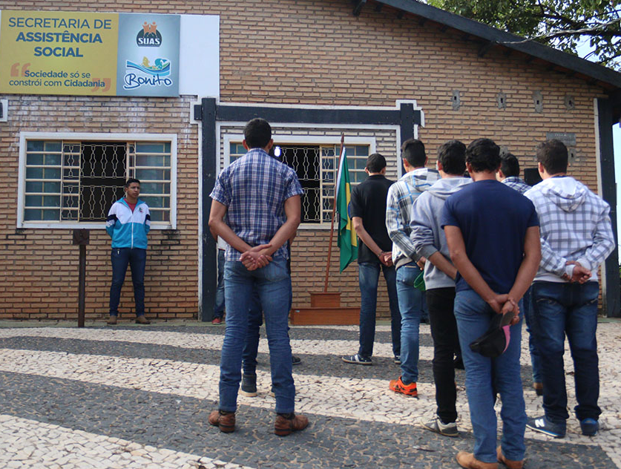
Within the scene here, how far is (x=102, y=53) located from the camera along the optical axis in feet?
30.8

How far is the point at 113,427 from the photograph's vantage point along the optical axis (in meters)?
3.56

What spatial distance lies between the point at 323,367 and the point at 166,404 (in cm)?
171

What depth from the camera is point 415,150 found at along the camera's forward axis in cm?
439

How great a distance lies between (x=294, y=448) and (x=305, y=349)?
3.02m

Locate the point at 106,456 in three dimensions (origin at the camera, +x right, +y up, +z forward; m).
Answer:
(-1.12, -1.22, 3.10)

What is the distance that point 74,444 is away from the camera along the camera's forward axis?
10.8ft

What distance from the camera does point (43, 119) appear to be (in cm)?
923

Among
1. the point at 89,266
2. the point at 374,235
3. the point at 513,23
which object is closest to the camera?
the point at 374,235

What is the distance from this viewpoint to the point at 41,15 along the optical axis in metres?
9.36

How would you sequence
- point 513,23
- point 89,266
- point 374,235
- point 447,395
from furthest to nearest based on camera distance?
point 513,23 → point 89,266 → point 374,235 → point 447,395

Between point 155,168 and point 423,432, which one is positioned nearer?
point 423,432

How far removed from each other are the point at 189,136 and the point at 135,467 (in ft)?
23.2

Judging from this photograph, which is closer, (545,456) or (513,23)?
(545,456)

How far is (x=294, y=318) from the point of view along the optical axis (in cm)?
815

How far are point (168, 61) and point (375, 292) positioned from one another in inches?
241

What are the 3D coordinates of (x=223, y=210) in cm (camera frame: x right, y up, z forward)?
(-56, 15, 366)

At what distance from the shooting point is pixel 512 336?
2.95 metres

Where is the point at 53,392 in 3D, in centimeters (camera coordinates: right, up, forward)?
(-197, -121, 434)

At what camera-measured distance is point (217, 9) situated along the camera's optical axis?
31.6 feet

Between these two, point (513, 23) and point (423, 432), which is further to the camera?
point (513, 23)

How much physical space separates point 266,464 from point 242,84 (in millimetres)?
7540

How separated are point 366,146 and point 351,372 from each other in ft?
17.8
